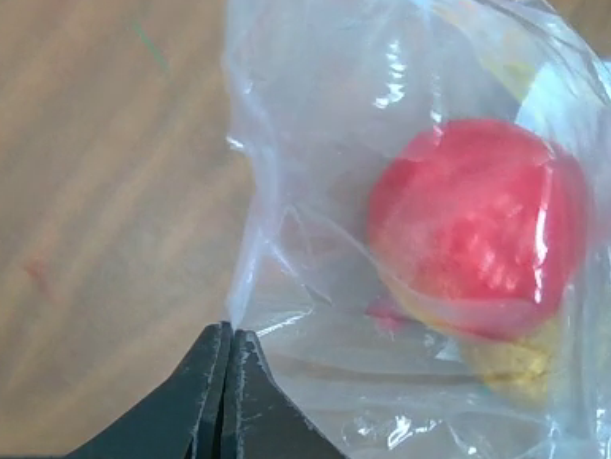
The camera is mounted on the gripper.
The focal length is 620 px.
> What's the camera depth reading for point (227, 173) in cm?
29.4
> dist point (415, 3) to point (227, 173) in cm?
11.7
> Between point (546, 340) and point (119, 248), how far is it in cm?
20.4
> How far does the camera sit from point (500, 131) in cm?
28.4
